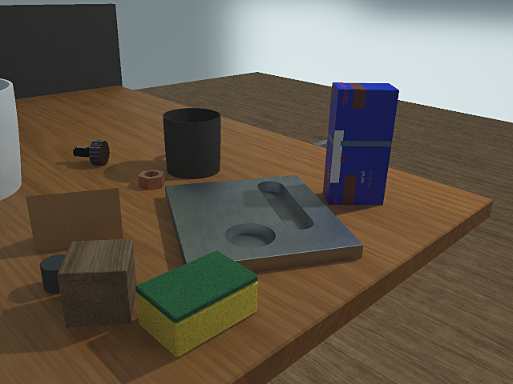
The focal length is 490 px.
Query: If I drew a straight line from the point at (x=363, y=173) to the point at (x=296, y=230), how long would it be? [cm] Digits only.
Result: 14.2
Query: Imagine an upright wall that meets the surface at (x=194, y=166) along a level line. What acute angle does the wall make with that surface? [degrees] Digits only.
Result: 2
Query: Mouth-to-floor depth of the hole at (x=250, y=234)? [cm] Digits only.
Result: 1.3
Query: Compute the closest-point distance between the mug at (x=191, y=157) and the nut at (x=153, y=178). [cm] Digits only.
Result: 2.6
